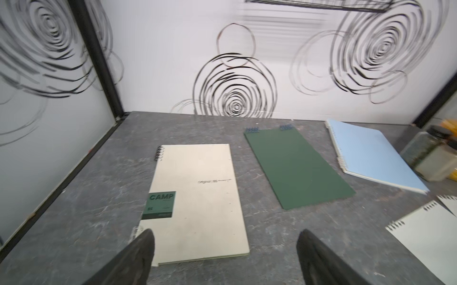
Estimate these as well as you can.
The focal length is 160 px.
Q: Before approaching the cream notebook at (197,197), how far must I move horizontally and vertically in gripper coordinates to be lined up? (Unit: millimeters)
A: 60 to the left, then 152 down
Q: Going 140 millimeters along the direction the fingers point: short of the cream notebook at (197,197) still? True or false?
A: true
